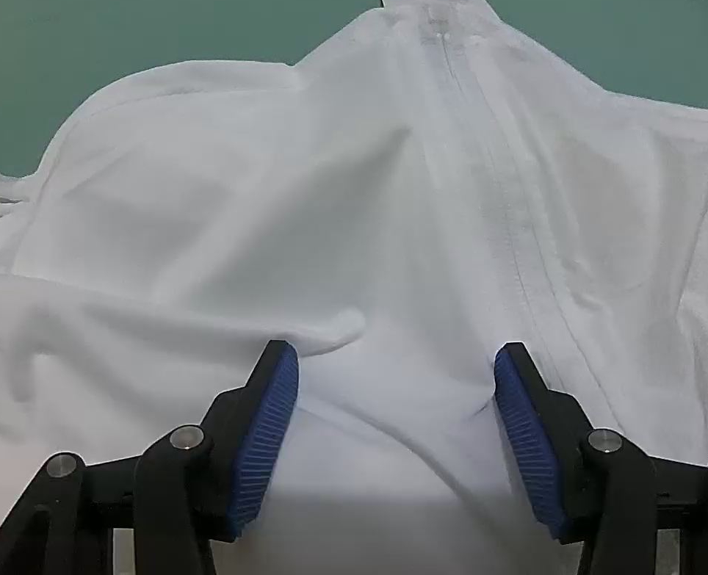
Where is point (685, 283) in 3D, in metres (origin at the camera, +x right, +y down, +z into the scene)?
(0.105, 0.002, 0.117)

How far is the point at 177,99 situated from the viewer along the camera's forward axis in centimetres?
14.6

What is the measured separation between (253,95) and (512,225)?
101 mm

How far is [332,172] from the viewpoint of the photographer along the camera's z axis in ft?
0.417

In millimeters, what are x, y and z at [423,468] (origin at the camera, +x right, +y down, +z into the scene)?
(16, 45, 104)

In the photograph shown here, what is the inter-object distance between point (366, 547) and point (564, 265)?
0.308 ft

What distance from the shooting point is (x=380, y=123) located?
0.133 meters

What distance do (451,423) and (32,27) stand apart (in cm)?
39.7

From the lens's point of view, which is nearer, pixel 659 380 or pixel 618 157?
pixel 659 380

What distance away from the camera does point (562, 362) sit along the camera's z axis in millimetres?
111

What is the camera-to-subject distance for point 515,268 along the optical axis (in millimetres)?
122

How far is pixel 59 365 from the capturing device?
0.114 metres

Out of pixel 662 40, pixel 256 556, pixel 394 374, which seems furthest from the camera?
pixel 662 40

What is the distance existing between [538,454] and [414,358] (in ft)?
0.155

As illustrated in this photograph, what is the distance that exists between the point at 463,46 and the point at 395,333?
120 millimetres

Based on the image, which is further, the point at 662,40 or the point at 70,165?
the point at 662,40

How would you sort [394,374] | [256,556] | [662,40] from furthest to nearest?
[662,40] → [394,374] → [256,556]

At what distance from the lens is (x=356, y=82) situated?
0.148 m

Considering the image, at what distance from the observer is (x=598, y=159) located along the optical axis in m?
0.130

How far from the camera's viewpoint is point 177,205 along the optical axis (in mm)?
128

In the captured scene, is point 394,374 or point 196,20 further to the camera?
point 196,20

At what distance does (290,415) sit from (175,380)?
0.109 ft

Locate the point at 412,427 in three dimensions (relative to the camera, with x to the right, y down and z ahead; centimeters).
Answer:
(1.4, 3.5, 10.9)
